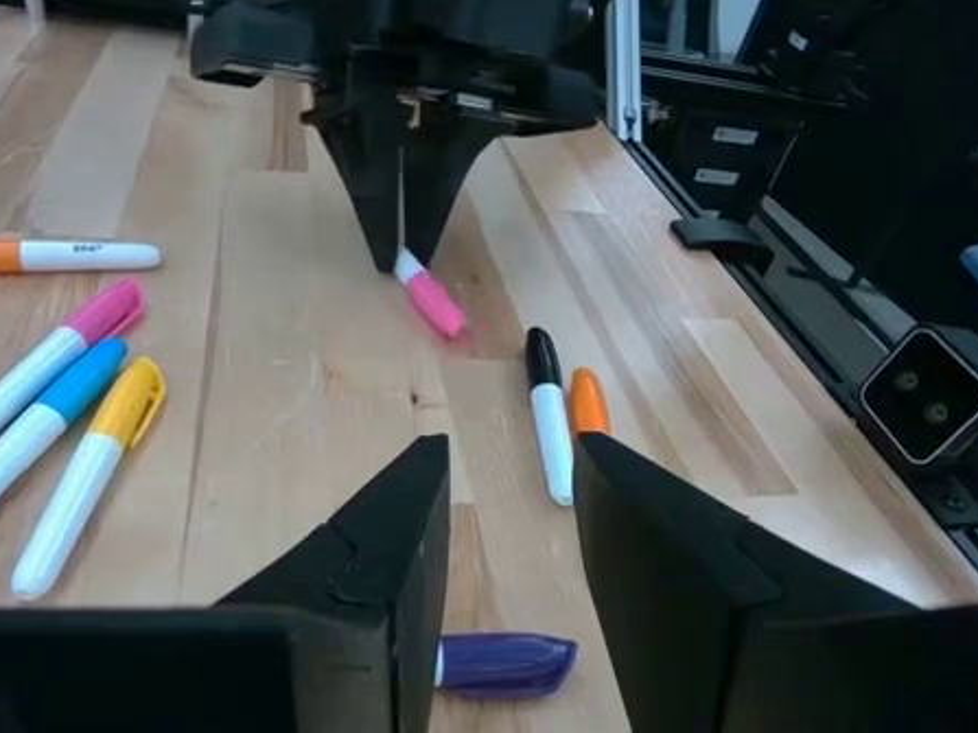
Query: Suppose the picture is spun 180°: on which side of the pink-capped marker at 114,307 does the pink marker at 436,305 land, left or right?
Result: left
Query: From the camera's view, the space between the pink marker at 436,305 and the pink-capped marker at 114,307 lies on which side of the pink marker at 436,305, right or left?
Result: left
